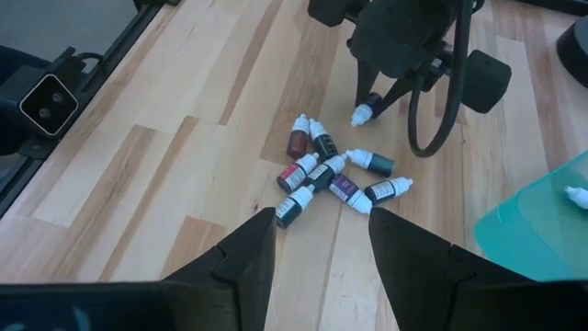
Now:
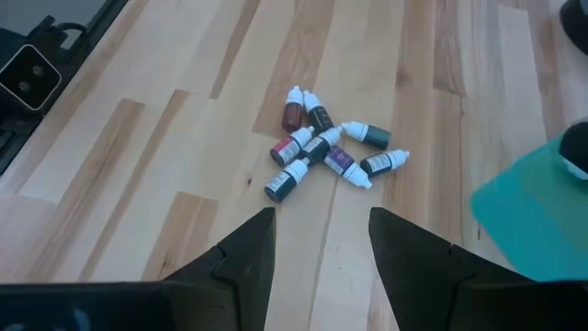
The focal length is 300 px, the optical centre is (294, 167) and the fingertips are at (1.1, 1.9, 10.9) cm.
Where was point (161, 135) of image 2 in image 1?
[171, 160]
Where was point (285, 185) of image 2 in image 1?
[291, 211]
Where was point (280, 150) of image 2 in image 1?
[287, 177]
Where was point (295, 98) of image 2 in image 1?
[301, 126]
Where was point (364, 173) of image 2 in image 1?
[368, 200]
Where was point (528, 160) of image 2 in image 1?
[530, 191]
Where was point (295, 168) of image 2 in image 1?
[300, 195]
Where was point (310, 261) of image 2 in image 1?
[314, 288]
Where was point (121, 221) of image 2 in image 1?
[130, 244]
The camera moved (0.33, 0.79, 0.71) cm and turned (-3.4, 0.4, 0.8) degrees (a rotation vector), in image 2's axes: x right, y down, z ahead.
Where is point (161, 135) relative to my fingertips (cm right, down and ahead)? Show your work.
In image 1: (171, 160)
Lens distortion: small
Corrected for the turn = (171, 160) rotated by (3.4, -0.4, -0.8) degrees = (168, 144)
Disparity in y = 144 - 135 = 9 px, too small to triangulate
Depth by eye ≈ 27.6 cm
Right of the camera ≈ -12.4 cm
Down from the camera ≈ -2.9 cm
Offset = (right, down, depth) - fingertips = (-12.4, -2.9, 27.6) - (1.1, 1.9, 10.9) = (-13.5, -4.8, 16.7) cm
Would closing now pinch that exact spot? no
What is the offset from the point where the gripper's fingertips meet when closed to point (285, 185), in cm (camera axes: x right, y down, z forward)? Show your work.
In image 1: (291, 211)
Lens distortion: small
Corrected for the turn = (291, 211) rotated by (3.4, -0.4, -0.8) degrees = (289, 193)
Disparity in y = 193 - 185 = 8 px, too small to triangulate
Depth by eye ≈ 25.2 cm
Right of the camera = (x - centre x) · depth / focal length = (285 - 294) · 25.2 / 300 = -0.8 cm
Down from the camera = (y - centre y) · depth / focal length = (185 - 167) · 25.2 / 300 = 1.5 cm
Offset = (right, down, depth) - fingertips = (-0.8, 1.5, 25.2) - (1.1, 1.9, 10.9) = (-1.9, -0.4, 14.3) cm
Would closing now pinch that exact spot? no
